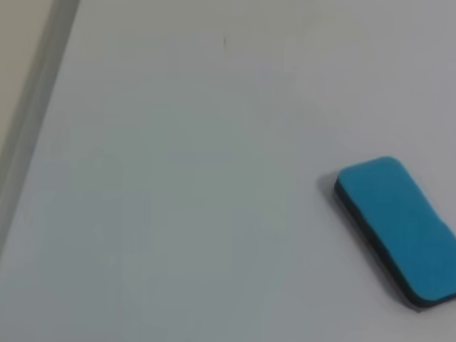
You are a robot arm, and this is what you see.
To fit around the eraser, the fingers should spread 3.6 cm.
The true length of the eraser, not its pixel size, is 8.3 cm.
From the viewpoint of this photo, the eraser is 30.8 cm away.
